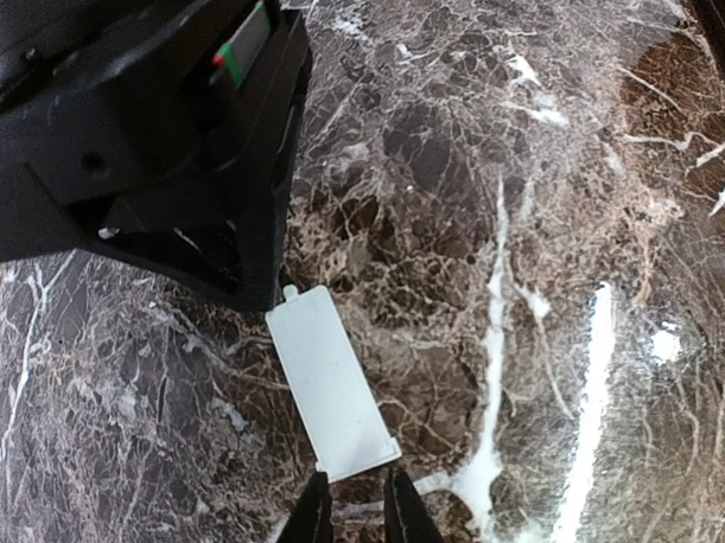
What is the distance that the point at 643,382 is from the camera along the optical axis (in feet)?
0.35

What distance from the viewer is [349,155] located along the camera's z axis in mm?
155

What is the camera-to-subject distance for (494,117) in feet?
0.48

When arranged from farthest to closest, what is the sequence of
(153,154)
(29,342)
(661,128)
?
(29,342) > (661,128) > (153,154)

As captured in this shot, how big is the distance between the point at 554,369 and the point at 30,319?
9.64 inches

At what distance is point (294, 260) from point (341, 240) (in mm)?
18

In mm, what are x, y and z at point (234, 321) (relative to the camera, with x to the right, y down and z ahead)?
(-46, 18, 142)

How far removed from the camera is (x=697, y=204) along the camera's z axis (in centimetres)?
11.8

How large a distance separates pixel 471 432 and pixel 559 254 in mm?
64

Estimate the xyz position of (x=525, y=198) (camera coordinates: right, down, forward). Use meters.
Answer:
(0.057, -0.025, 0.134)

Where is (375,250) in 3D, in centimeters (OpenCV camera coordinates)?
(0.4, -0.7, 13.9)

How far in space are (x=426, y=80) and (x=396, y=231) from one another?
0.07 metres

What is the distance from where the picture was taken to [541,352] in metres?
0.12

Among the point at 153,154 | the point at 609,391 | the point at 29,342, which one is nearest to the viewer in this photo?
the point at 153,154

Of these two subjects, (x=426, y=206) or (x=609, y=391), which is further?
(x=426, y=206)

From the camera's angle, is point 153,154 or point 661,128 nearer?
point 153,154

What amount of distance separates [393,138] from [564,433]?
0.12 metres

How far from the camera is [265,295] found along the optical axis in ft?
0.40

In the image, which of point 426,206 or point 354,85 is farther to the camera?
point 354,85

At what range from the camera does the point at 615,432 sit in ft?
0.34

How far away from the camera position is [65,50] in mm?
44

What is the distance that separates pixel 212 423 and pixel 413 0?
219 millimetres

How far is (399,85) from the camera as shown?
6.39 inches
